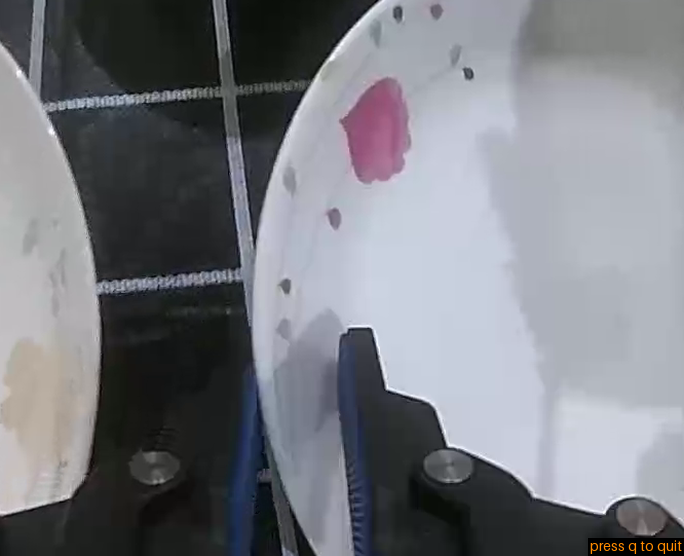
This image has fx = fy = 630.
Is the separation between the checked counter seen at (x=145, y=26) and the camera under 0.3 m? Yes
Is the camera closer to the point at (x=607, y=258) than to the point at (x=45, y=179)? No
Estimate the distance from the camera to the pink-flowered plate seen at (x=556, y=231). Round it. Estimated at 0.15 m.
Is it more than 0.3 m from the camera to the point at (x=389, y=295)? No
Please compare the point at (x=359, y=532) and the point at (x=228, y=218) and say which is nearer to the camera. That would be the point at (x=359, y=532).
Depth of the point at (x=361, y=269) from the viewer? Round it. It's about 0.13 m away.
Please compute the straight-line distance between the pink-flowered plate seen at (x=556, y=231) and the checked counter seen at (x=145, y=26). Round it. 0.12 m or so.
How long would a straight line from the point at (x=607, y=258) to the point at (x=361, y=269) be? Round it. Somewhere around 0.07 m.
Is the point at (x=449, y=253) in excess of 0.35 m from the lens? No
